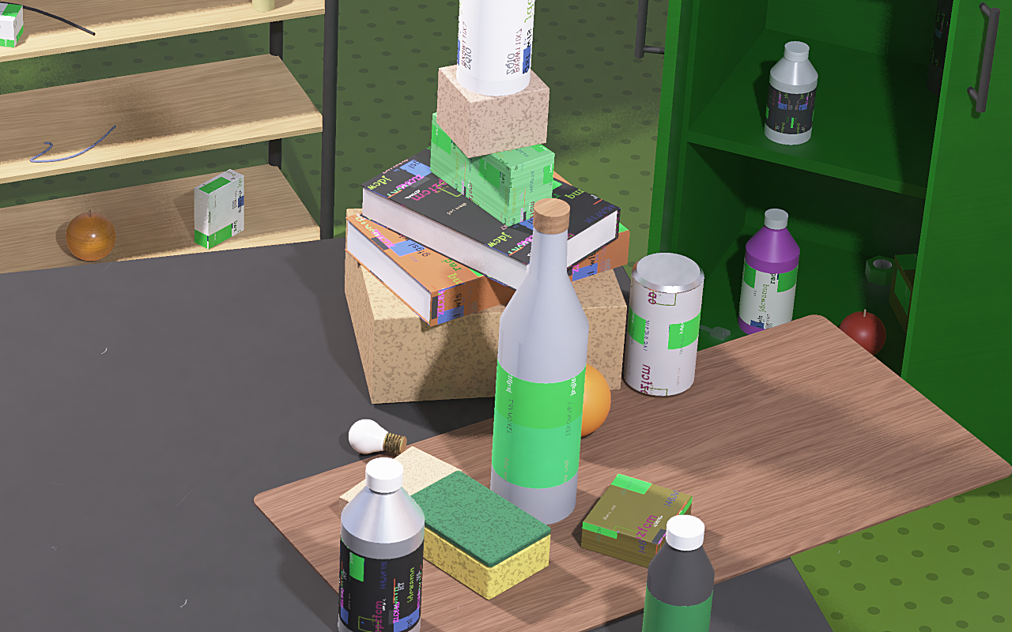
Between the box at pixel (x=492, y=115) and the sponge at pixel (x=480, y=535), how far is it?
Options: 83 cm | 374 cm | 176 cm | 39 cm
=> 39 cm
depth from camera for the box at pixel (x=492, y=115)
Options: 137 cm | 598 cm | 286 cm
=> 286 cm
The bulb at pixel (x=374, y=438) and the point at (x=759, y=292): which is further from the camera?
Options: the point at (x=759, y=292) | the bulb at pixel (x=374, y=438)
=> the point at (x=759, y=292)
